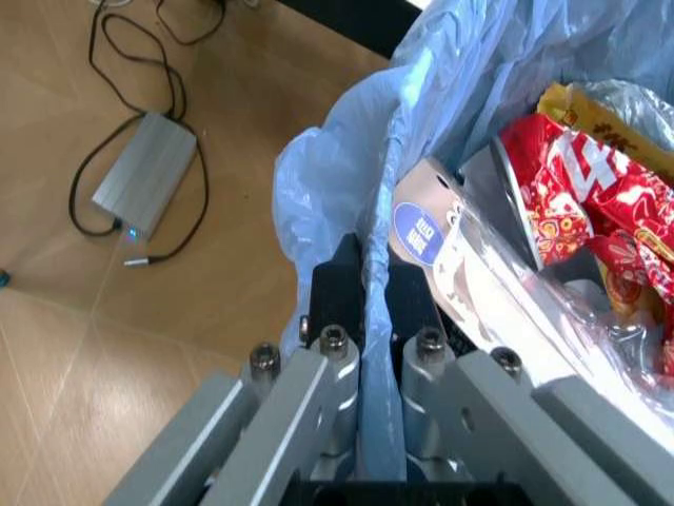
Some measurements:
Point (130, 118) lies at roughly 0.93 m from the camera.
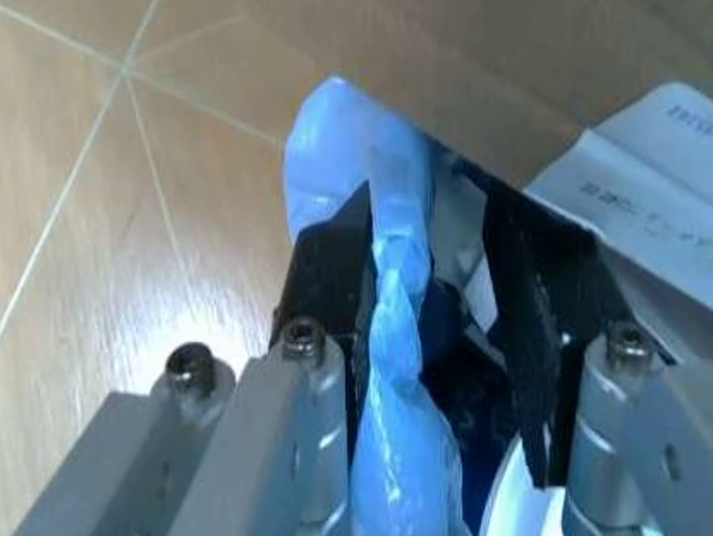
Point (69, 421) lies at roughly 0.33 m from the camera.
